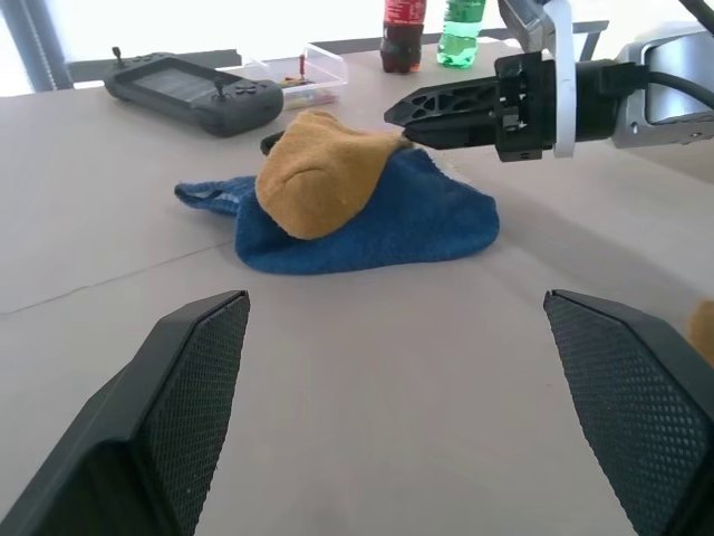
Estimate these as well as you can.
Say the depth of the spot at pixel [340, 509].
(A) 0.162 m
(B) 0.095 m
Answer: A
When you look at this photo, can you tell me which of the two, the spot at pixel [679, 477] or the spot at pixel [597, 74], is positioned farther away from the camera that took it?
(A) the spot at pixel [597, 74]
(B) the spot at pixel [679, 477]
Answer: A
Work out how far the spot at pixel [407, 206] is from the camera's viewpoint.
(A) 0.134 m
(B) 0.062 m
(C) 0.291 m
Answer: C
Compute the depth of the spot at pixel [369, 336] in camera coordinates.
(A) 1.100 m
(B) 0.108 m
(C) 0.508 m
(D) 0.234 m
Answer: D
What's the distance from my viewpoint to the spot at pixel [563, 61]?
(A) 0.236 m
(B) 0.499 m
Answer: A
